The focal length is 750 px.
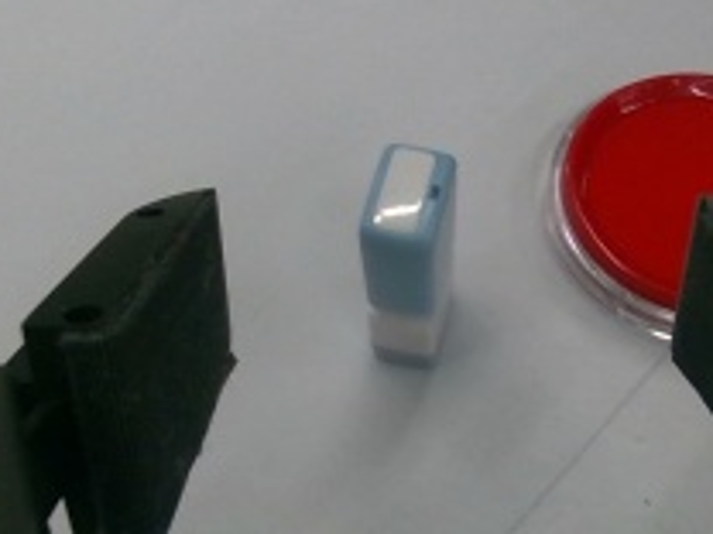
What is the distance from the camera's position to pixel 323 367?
18.4 centimetres

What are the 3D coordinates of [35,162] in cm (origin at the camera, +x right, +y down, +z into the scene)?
(-9.2, -3.0, 22.4)

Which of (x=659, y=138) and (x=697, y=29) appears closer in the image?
(x=659, y=138)

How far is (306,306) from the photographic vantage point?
0.19 meters

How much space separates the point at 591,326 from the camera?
18.3 cm

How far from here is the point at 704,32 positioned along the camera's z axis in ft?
0.76

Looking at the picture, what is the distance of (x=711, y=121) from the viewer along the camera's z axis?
0.20m

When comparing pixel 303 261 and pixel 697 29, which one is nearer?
pixel 303 261

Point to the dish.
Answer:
(690, 179)

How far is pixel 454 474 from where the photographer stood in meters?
0.17

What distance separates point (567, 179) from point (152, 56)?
0.14 m

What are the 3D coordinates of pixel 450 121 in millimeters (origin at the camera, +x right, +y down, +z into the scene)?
(28, -42, 220)

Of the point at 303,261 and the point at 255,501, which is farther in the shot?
the point at 303,261

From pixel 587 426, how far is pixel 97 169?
15.3 cm

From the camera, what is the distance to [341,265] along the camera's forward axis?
0.20 m

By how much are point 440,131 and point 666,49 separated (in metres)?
0.08

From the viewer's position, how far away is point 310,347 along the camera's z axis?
187mm

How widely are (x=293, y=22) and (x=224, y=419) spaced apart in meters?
0.13

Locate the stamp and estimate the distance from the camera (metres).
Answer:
(409, 248), 0.135 metres
